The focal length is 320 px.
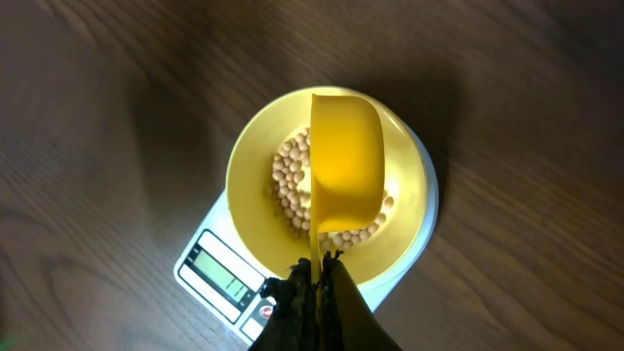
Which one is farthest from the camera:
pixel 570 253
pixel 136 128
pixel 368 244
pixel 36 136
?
pixel 36 136

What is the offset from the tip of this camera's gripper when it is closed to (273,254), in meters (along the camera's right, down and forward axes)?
(-0.022, 0.017, 0.107)

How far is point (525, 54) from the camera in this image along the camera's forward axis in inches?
9.50

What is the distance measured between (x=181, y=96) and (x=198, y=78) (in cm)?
2.3

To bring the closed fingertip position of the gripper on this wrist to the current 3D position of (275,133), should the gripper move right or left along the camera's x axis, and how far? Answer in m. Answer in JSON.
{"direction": "left", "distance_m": 0.022}

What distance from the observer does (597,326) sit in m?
0.234

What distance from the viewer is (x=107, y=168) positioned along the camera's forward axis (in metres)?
0.306

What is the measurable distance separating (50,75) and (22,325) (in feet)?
0.848

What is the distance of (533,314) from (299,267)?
0.811 feet

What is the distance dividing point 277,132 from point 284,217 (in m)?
0.062

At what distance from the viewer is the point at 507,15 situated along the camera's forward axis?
0.798 ft

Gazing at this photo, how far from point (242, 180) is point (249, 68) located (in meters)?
0.124

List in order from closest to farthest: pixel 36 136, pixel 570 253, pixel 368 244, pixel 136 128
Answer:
pixel 368 244 → pixel 570 253 → pixel 136 128 → pixel 36 136

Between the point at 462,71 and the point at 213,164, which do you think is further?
the point at 213,164

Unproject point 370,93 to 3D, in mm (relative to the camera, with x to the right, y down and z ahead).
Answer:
(51, -67, 262)

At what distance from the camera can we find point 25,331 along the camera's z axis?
324 mm

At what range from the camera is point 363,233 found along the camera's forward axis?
0.219 meters

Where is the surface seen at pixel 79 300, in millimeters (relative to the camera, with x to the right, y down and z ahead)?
(-229, 127, 313)

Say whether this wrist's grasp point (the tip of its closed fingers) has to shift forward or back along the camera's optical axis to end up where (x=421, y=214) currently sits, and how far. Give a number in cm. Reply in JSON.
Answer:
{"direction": "forward", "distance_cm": 7.8}

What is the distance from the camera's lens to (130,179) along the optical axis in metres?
0.302

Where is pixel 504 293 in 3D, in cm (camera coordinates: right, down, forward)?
(15.2, 9.4, 24.4)

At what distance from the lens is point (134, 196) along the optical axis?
30.1 cm

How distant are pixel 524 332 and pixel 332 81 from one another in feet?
0.820

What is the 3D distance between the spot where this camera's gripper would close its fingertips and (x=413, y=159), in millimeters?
110

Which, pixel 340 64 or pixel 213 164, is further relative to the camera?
pixel 213 164

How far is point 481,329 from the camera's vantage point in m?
0.248
